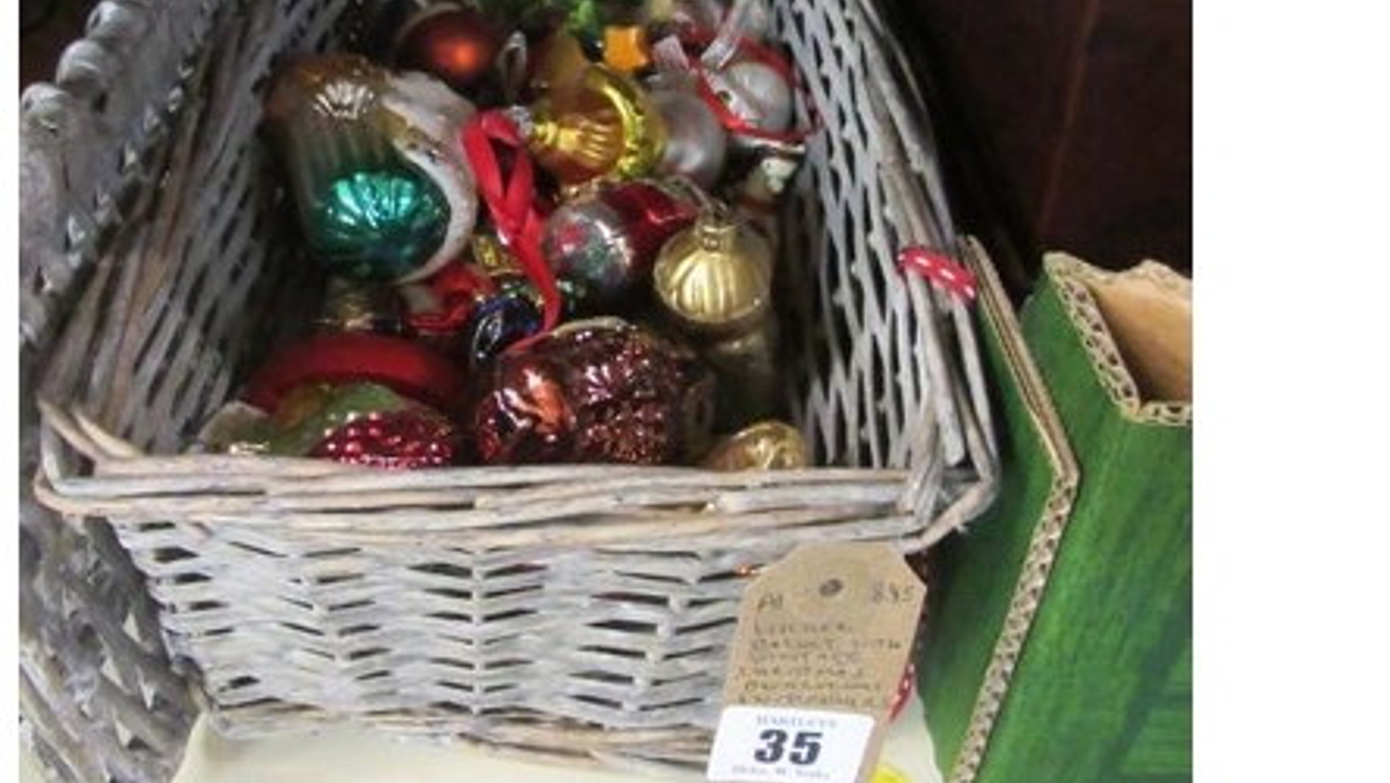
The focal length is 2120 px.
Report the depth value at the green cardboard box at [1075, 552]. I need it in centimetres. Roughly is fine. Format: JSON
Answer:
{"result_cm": 66}
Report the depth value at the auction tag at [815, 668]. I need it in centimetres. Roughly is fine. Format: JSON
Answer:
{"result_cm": 69}
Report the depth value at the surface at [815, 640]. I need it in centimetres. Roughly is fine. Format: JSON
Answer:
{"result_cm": 68}
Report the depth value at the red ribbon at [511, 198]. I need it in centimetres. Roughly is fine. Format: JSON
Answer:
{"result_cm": 84}
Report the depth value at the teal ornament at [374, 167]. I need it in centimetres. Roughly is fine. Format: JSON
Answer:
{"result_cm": 84}
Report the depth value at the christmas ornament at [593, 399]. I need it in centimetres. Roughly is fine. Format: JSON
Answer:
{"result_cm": 73}
